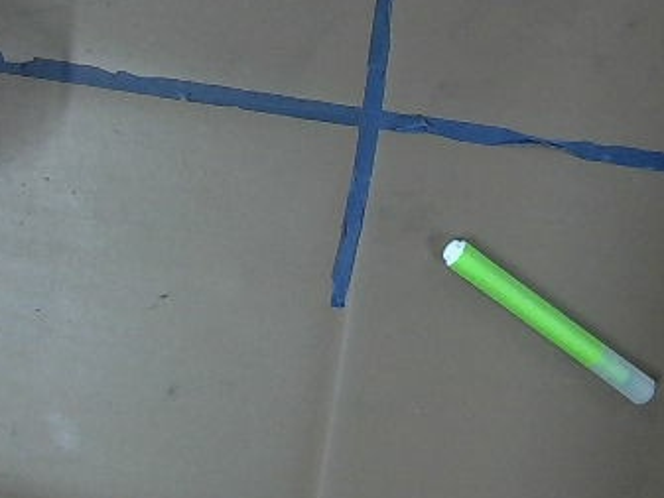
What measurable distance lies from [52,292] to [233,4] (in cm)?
17.9

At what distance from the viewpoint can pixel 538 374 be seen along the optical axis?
48.8cm

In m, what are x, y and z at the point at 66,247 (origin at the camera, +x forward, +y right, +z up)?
(0.486, -0.139, 0.001)

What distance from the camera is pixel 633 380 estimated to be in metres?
0.477

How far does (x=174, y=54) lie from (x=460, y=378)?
0.744 ft

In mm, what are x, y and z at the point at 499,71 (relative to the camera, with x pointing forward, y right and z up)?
(459, 86, 91)

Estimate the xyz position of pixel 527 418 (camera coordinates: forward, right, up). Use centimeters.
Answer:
(49.3, 10.5, -9.2)

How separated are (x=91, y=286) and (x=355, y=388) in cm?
15.0

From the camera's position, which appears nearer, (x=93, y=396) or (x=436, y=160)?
(x=436, y=160)

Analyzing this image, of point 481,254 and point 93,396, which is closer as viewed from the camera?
point 481,254

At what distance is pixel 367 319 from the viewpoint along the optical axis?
486 mm

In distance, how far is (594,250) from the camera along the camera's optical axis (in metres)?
0.474

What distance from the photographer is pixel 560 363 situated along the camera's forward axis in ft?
1.595

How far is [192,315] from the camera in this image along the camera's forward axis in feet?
1.607

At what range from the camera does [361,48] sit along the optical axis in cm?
46.0

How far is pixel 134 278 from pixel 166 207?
1.65 inches

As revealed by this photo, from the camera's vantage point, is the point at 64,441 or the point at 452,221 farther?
the point at 64,441

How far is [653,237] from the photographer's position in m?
0.471

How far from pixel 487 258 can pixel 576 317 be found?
0.193 ft

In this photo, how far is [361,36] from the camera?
18.06 inches

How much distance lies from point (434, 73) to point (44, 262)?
22.7 centimetres
